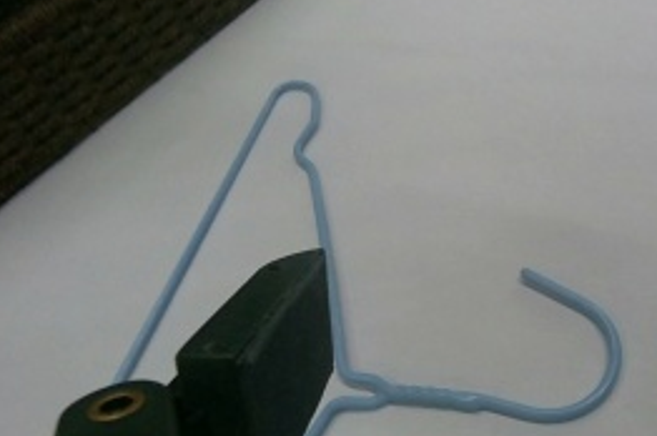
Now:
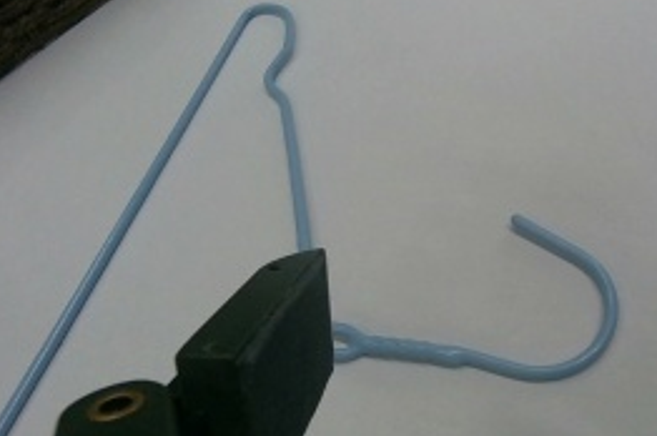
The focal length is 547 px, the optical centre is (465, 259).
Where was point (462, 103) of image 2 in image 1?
[473, 166]
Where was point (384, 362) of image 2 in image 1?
[408, 409]
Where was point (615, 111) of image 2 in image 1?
[614, 168]
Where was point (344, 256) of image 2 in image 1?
[369, 312]
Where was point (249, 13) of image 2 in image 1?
[278, 91]
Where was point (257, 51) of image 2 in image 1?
[286, 125]
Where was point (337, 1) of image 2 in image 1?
[357, 76]
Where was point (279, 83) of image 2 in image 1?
[307, 154]
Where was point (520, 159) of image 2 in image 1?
[527, 216]
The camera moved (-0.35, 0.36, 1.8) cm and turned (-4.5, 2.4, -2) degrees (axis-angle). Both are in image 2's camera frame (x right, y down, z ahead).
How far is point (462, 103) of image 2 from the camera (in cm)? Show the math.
Same point in image 1: (473, 166)
Lens distortion: small
With the camera's turn undone = (473, 166) rotated by (4.5, -2.4, 2) degrees = (454, 121)
Shift in y = 121 - 103 = 18 px
Pixels from centre = 121 - 259 = -138 px
Depth = (focal length * move down - pixels from centre * move ahead) / shift = (547 * 0.36 - (-138) * 1.8) / 18 = (196.92 - (-248.4)) / 18 = 445.32 / 18 = 24.7 cm
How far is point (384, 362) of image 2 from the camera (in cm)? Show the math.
Same point in image 1: (408, 409)
Lens distortion: small
With the camera's turn undone = (408, 409) rotated by (4.5, -2.4, 2) degrees = (382, 362)
Shift in x = 382 - 384 = -2 px, too small to triangulate
Depth by eye: about 17.8 cm
